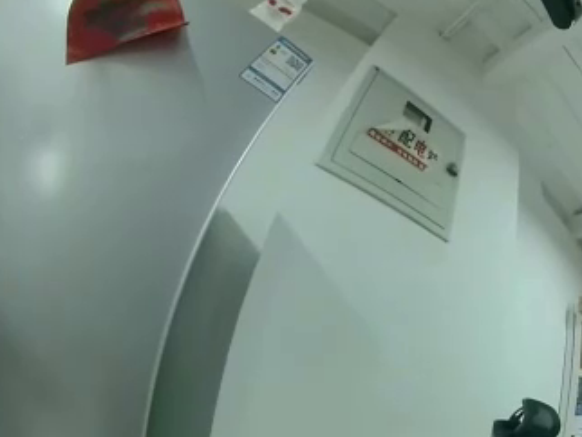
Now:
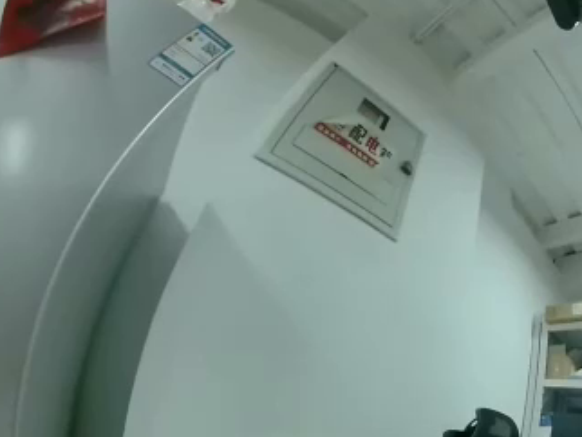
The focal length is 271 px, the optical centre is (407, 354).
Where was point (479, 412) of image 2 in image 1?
[525, 402]
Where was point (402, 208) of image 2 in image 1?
[451, 210]
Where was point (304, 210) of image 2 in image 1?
[366, 216]
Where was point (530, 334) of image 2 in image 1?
[565, 325]
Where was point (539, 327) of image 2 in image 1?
[573, 318]
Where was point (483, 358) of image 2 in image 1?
[522, 350]
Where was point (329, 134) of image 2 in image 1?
[381, 140]
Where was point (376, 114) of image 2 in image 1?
[420, 117]
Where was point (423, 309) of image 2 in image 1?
[474, 307]
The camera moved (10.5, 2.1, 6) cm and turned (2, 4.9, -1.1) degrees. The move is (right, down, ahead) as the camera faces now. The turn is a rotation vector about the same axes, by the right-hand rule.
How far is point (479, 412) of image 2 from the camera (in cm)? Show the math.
Match in image 1: (525, 402)
Lens distortion: too large to triangulate
Depth ≈ 104.5 cm
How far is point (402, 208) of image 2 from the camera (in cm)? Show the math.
Match in image 1: (451, 210)
Lens distortion: too large to triangulate
Depth ≈ 86.0 cm
